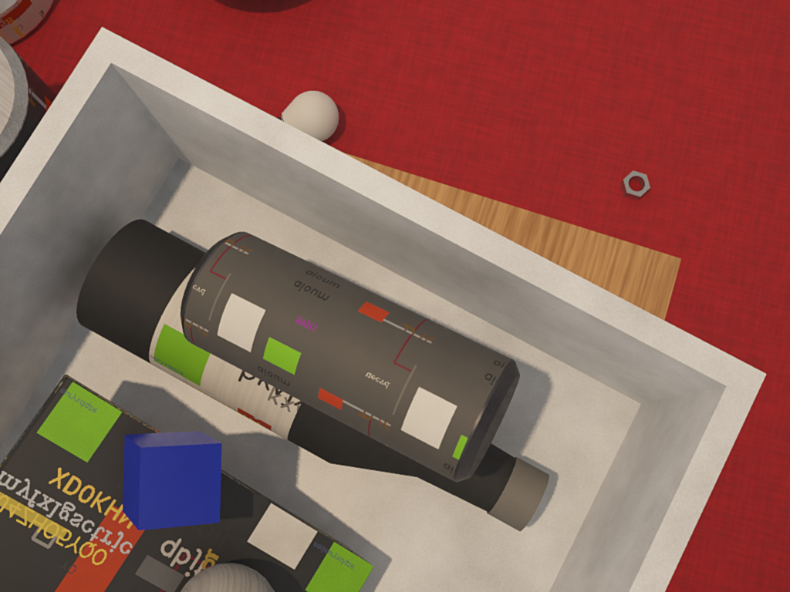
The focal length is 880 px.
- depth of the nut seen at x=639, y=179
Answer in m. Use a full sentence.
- The estimated depth of the nut seen at x=639, y=179 from the camera is 0.473 meters.
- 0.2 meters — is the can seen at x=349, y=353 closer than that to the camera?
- no
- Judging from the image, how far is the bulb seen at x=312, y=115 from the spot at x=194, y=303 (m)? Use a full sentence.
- A straight line from the bulb seen at x=312, y=115 to the spot at x=194, y=303 would be 0.147 meters long.
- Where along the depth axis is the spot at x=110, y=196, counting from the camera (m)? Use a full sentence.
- From where the picture was taken, the spot at x=110, y=196 is about 0.421 meters away.
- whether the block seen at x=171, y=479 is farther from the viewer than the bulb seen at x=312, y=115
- no
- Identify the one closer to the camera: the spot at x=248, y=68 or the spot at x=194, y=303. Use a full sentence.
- The spot at x=248, y=68 and the spot at x=194, y=303 differ in depth, and the closer of them is the spot at x=194, y=303.
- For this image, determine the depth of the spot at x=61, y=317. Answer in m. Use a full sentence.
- The spot at x=61, y=317 is at a depth of 0.437 meters.
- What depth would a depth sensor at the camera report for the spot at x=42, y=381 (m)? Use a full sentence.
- The distance from the camera to the spot at x=42, y=381 is 0.453 meters.
